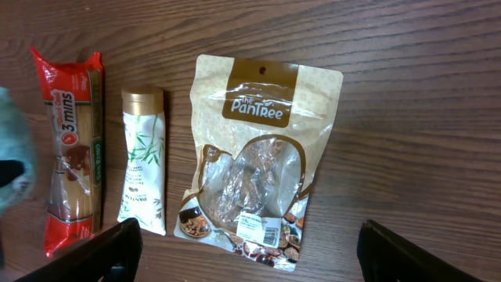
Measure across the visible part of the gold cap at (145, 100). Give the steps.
True size ≈ 4.5 cm
Edges: (123, 100), (163, 100)
Size in the image = 163 - 123 = 40 px
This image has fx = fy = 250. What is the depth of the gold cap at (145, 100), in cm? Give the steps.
Distance = focal length × true size / size in the image = 250 × 4.5 / 40 = 28.1 cm
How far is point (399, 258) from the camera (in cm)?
7.0
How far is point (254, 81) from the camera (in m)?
0.262
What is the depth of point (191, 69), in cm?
31.1
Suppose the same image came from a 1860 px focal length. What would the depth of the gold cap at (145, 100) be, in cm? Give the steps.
Distance = focal length × true size / size in the image = 1860 × 4.5 / 40 = 209.2 cm
